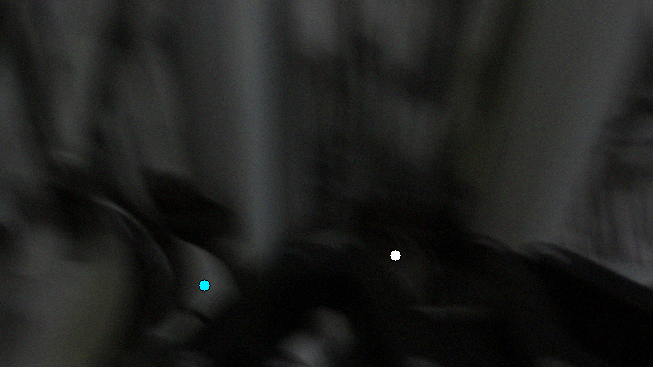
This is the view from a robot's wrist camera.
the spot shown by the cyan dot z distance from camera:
17 centimetres
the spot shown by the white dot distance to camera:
18 centimetres
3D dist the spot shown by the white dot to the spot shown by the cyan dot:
9 centimetres
